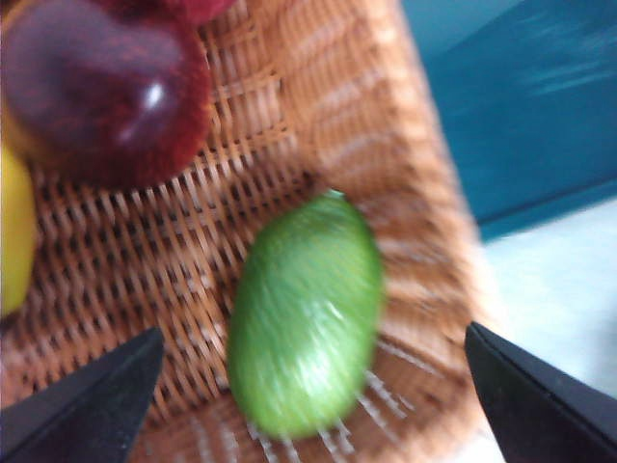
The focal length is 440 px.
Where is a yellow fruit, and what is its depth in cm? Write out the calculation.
Position in the image: (13, 237)
Edges: (18, 158), (18, 307)
Apparent size = 307 - 158 = 149 px
Physical size ≈ 5.0 cm
Depth = focal length × physical size / apparent size = 440 × 5.0 / 149 = 14.8 cm
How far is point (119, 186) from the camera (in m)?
0.147
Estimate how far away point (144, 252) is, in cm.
18.2
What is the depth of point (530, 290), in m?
0.238
